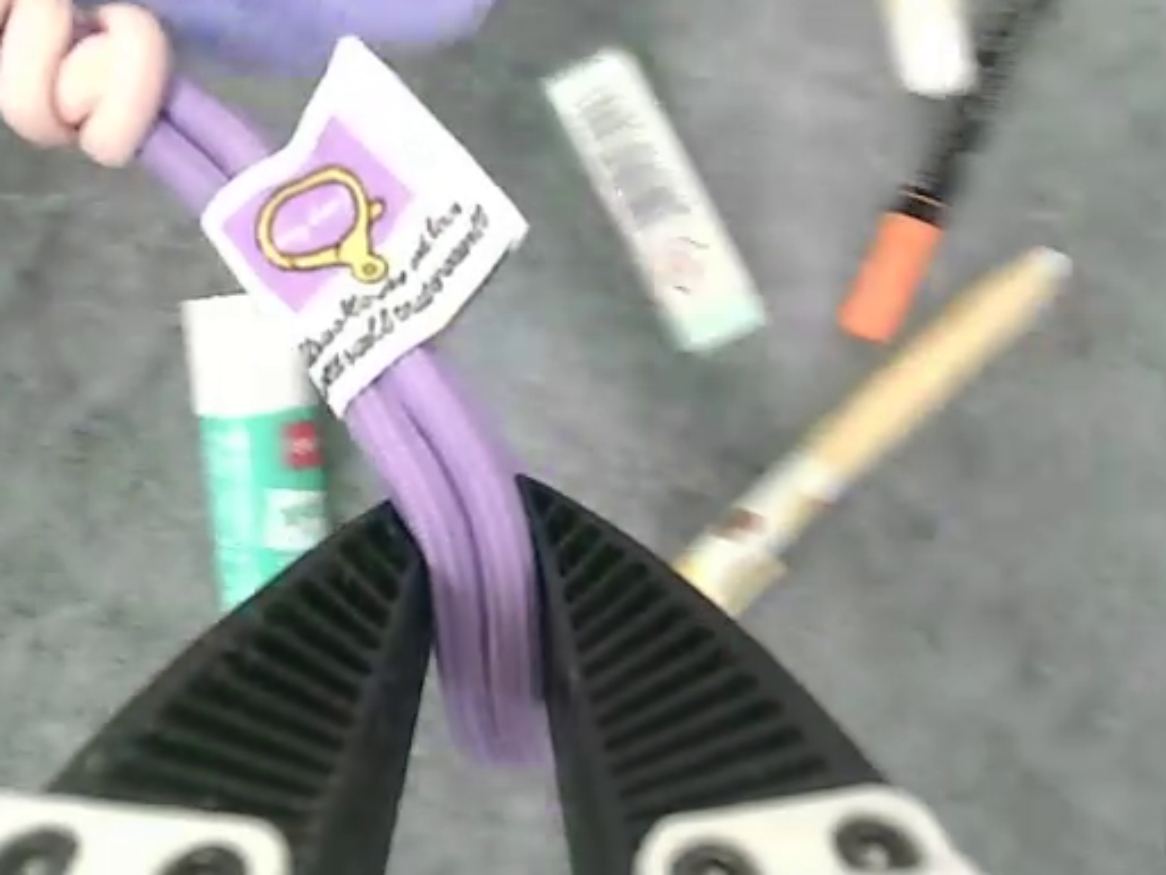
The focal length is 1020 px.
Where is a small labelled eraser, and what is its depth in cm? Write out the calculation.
Location: (648, 196)
Opposite edges: (581, 59), (730, 343)
Span in pixels = √((730 − 581)² + (343 − 59)²) = 321 px
Actual span ≈ 6.0 cm
Distance from the camera = focal length × actual span / span in pixels = 1020 × 6.0 / 321 = 19.1 cm
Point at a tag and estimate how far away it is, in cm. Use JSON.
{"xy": [360, 230], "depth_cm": 11.1}
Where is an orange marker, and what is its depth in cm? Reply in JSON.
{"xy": [1001, 39], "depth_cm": 21.7}
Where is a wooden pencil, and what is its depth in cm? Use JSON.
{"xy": [887, 403], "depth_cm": 21.0}
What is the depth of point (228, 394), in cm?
18.0
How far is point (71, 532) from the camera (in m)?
0.193
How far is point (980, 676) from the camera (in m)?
0.223
